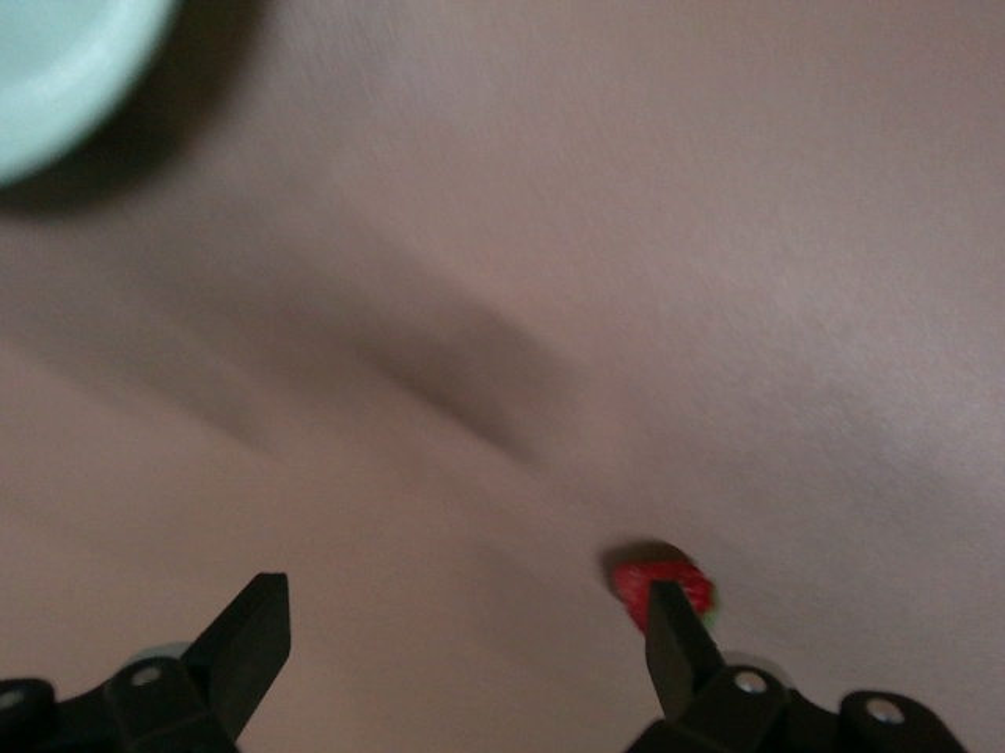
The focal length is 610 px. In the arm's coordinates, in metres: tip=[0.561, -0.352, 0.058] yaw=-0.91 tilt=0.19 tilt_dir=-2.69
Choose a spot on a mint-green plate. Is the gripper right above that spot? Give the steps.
Mint-green plate: at (74, 55)
Going straight down, the gripper lands at: (485, 505)
Error right in the picture ≈ -0.113 m
Error up in the picture ≈ 0.151 m
Picture right, in the arm's axes = (cos(yaw), sin(yaw)) = (cos(-0.91), sin(-0.91)) = (0.614, -0.790)
Picture up, in the arm's axes = (-sin(yaw), cos(yaw)) = (0.790, 0.614)
Move = error right · picture right + error up · picture up = -0.113 · (0.614, -0.790) + 0.151 · (0.790, 0.614) = (0.050, 0.182) m
New position = tip + move = (0.561, -0.352) + (0.050, 0.182) = (0.611, -0.170) m
Length of the move = √(0.050² + 0.182²) = 0.189 m
Lined up (within 0.02 m)? 0.189 ≥ 0.02, so no
